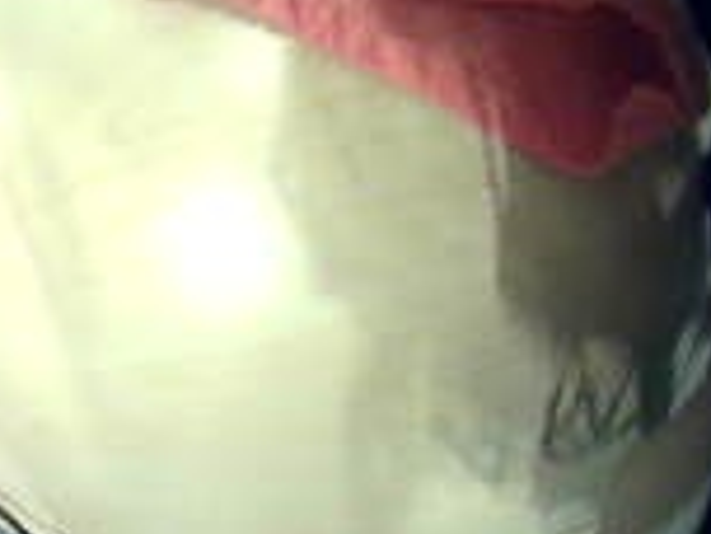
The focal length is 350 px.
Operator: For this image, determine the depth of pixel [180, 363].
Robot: Pixel [180, 363] sits 8.8 cm from the camera.
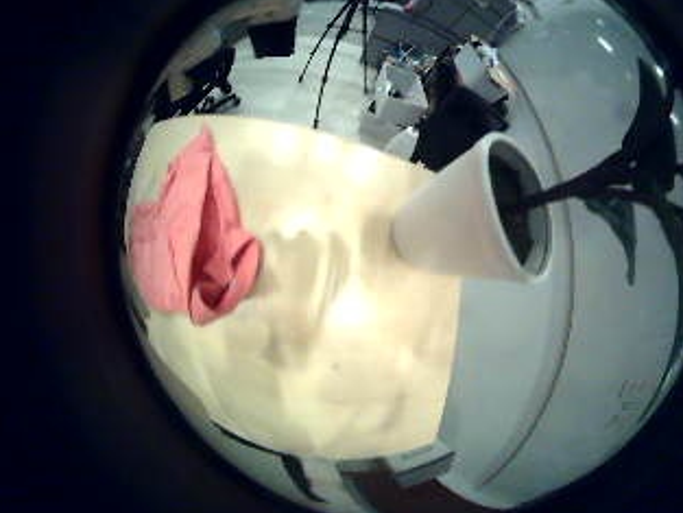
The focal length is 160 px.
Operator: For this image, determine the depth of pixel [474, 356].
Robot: Pixel [474, 356] sits 57.6 cm from the camera.
